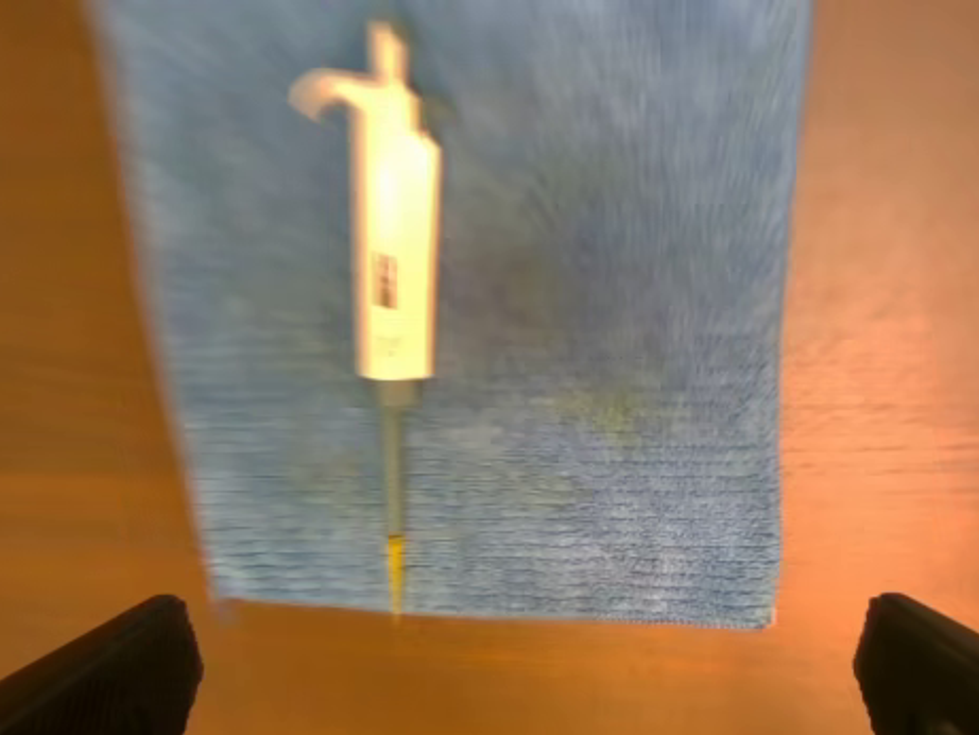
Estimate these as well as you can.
### Sideways adjustment for the pipette at [396, 213], in centimetres?
left: 5.3 centimetres

### Tool tip moves 10 centimetres along its heading. Still short of the pipette at [396, 213] afterwards?
yes

